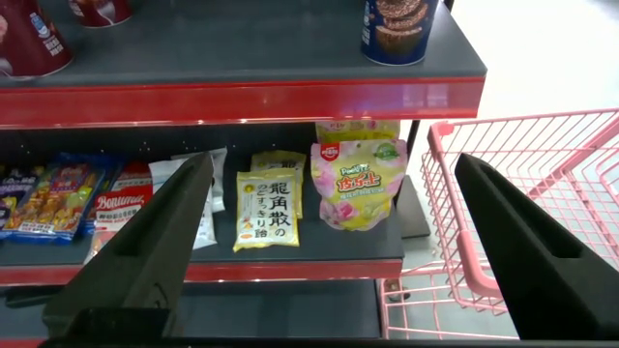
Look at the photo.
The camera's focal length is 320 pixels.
Input: Which has the larger distance to the camera, point <298, 286> or point <326, 50>? Answer in a sentence.
Output: I think point <298, 286>.
Input: Let me know the depth of point <265, 42>. Give it in cm. Tell me briefly.
Output: Depth: 35.0 centimetres.
Input: How far is the yellow bag seen at <268, 208> from me, looking through this camera (cm)? Tell me briefly.
Output: 69.6 centimetres.
